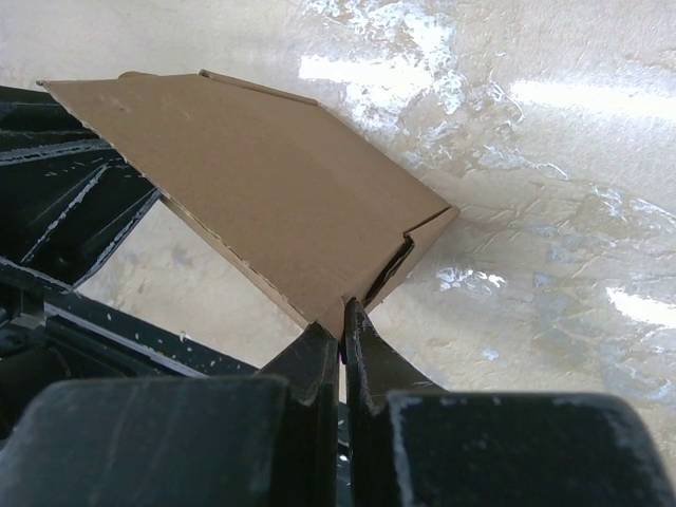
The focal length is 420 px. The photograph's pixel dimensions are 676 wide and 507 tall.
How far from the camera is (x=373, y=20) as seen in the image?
9.09 inches

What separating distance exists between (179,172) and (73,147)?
49mm

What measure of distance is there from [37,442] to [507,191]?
226 mm

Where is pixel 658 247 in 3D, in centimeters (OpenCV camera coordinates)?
(15.2, -0.6, 20.0)

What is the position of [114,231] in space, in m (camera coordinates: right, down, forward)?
(-0.095, -0.012, 0.169)

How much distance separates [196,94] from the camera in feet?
0.53

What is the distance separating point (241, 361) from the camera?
0.33m

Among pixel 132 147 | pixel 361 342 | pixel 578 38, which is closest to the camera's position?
pixel 361 342

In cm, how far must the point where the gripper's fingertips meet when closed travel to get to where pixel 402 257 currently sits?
3.3

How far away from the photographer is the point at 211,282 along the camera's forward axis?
1.059 ft

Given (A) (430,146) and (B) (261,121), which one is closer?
(B) (261,121)

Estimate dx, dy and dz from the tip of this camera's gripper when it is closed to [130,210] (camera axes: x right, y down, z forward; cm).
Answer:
(-8.7, -3.8, 2.0)

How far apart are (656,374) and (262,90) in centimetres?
24.7

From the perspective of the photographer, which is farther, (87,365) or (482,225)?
(87,365)

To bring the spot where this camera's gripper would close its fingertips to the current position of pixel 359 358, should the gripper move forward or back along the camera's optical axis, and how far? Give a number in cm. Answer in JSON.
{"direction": "back", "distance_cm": 5.8}

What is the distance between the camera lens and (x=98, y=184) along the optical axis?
0.512ft

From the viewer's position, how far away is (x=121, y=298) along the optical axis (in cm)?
37.1

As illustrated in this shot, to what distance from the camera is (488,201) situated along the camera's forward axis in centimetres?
22.7

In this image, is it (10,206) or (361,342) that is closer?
(361,342)

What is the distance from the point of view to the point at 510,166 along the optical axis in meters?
0.22

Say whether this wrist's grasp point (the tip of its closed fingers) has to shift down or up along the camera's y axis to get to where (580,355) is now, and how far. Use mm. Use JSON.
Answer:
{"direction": "down", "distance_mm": 34}

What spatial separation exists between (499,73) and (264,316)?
21.9 centimetres

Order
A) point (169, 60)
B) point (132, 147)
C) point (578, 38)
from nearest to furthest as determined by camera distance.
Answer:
point (132, 147) → point (578, 38) → point (169, 60)

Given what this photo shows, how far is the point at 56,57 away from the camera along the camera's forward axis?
33.9cm

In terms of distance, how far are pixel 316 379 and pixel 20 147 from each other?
0.424 feet

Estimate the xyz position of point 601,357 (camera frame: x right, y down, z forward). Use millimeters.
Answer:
(137, 52, 221)

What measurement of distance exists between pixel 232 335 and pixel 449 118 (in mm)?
223
